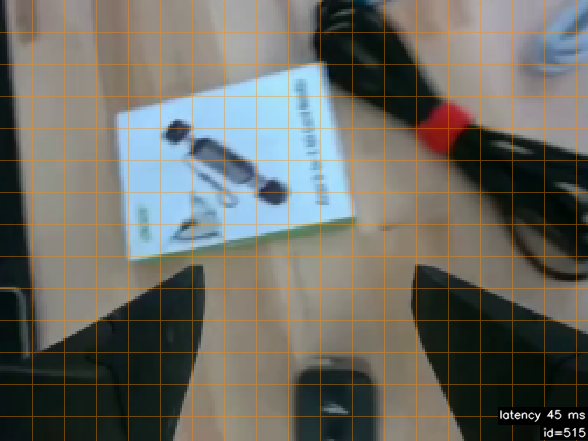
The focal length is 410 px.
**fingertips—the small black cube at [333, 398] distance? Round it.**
6 cm

